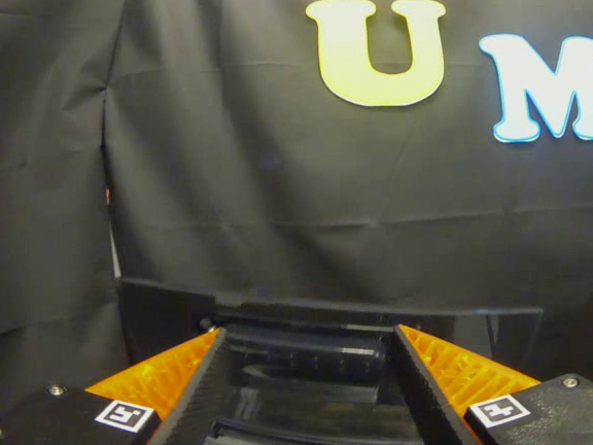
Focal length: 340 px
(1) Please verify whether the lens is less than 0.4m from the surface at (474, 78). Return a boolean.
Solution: false
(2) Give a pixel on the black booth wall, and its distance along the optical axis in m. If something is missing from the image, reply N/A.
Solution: (266, 201), 0.690m
